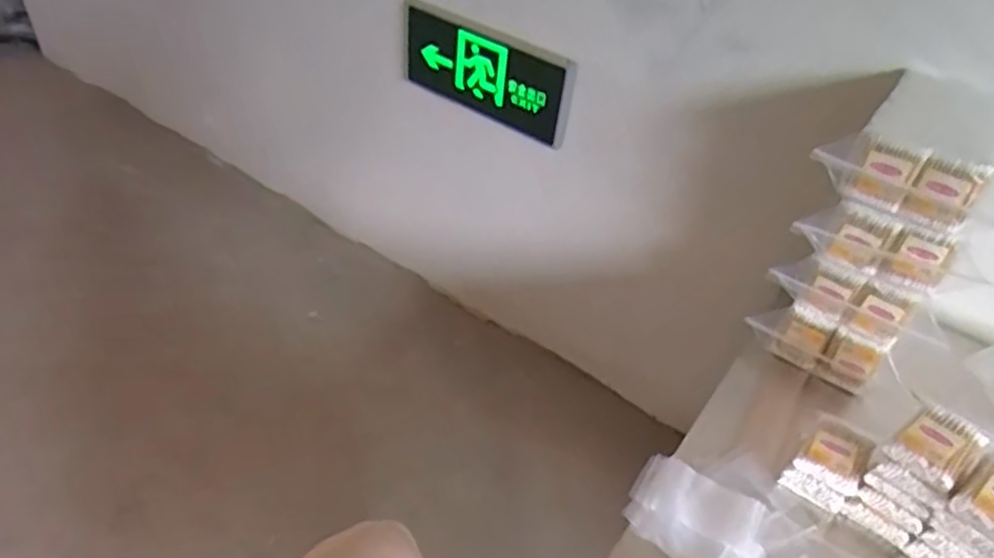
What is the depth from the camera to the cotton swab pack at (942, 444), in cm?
61.1
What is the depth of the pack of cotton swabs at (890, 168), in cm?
65.8
